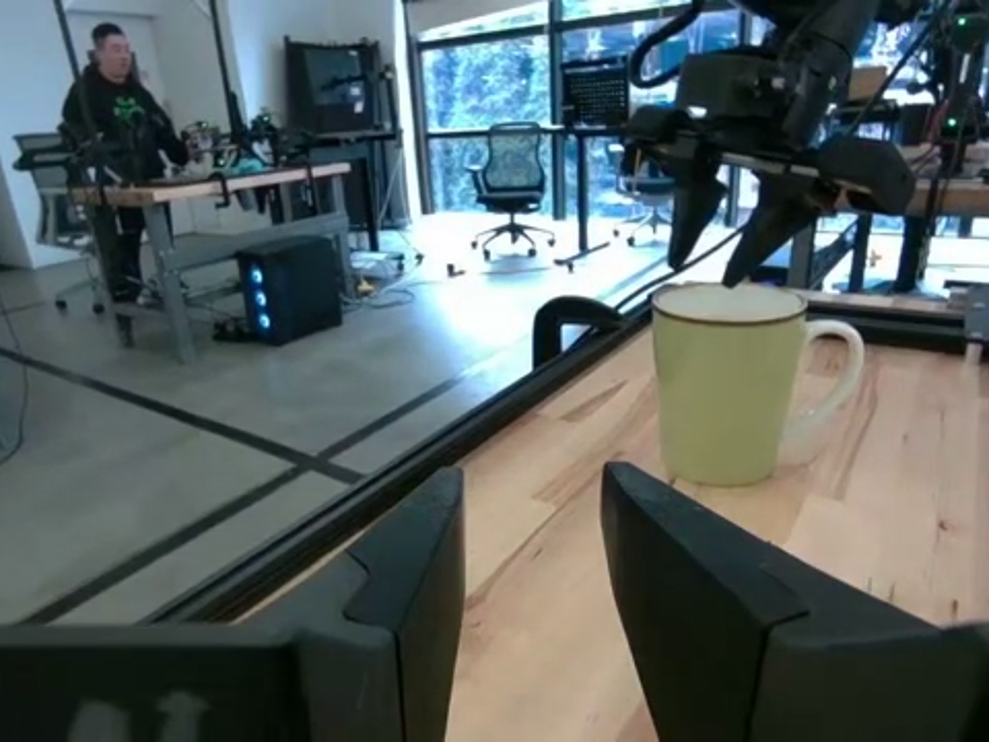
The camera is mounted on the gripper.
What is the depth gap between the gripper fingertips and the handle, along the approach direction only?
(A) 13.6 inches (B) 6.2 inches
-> (A) 13.6 inches
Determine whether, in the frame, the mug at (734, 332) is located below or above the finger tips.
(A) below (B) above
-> (B) above
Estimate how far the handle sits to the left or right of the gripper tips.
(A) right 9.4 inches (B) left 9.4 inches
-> (A) right 9.4 inches
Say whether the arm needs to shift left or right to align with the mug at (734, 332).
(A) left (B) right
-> (B) right
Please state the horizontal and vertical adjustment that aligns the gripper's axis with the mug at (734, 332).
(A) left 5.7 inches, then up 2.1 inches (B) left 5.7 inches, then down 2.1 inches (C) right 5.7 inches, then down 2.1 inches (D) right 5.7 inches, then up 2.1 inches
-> (C) right 5.7 inches, then down 2.1 inches
